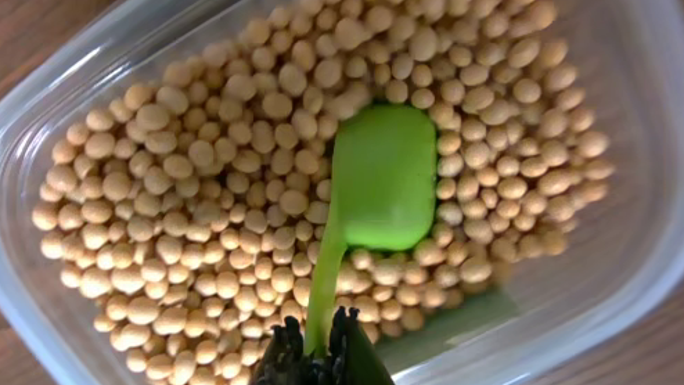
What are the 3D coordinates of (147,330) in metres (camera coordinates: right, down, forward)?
(-0.052, 0.037, 0.115)

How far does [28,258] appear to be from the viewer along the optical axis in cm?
10.3

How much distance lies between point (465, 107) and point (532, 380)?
0.141m

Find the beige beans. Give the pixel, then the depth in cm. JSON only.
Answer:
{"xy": [212, 204], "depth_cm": 11.5}

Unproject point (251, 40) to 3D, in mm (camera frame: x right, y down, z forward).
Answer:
(-23, -38, 110)

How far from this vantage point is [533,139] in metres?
0.121

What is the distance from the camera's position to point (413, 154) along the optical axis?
0.114 m

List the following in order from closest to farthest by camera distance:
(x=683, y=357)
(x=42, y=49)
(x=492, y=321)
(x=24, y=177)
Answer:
(x=24, y=177) < (x=492, y=321) < (x=42, y=49) < (x=683, y=357)

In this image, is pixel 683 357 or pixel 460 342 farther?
pixel 683 357

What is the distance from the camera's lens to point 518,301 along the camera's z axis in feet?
0.398

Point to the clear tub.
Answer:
(677,191)

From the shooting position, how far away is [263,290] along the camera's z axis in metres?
0.122

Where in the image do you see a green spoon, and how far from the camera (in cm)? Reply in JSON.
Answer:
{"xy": [382, 182], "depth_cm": 11.3}

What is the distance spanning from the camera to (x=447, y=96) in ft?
0.385

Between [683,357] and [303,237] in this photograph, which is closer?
[303,237]

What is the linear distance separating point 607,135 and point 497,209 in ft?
0.102

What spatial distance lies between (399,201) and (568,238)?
0.159 ft

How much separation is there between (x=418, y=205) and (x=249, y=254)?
0.152 feet

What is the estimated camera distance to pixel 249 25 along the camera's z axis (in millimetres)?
109

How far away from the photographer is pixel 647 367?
0.656 feet
